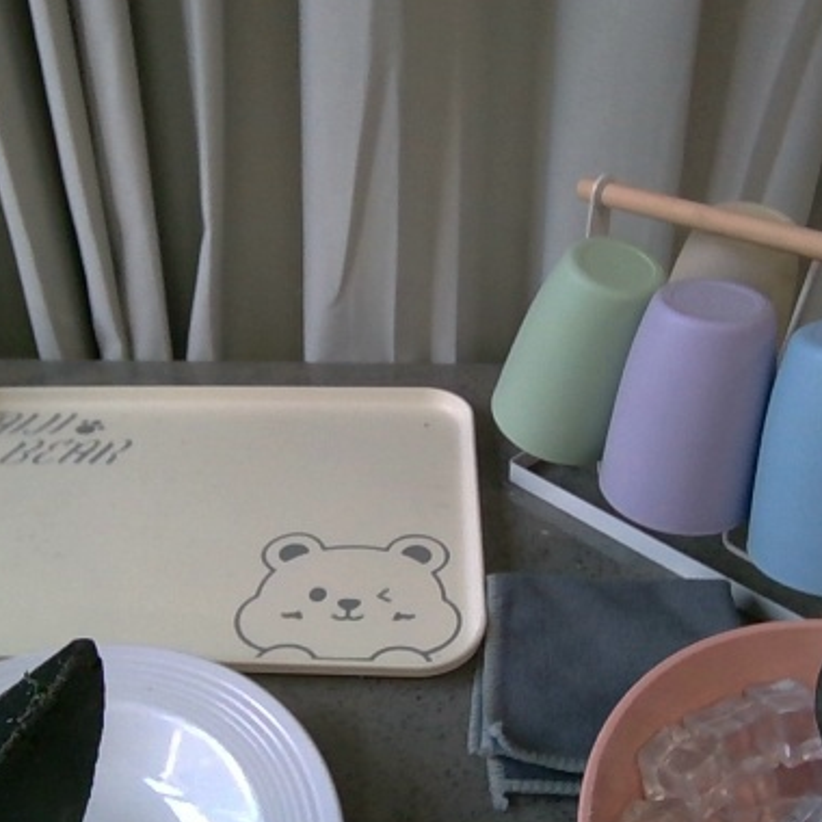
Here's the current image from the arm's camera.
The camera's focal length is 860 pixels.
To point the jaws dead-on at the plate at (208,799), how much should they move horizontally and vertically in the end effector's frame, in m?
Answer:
left by 0.080 metres / down by 0.212 metres
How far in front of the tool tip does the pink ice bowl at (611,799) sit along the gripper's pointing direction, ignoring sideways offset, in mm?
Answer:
105 millimetres
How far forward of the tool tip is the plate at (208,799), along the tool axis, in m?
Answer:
0.154 metres
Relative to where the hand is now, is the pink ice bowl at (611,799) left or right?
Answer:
right
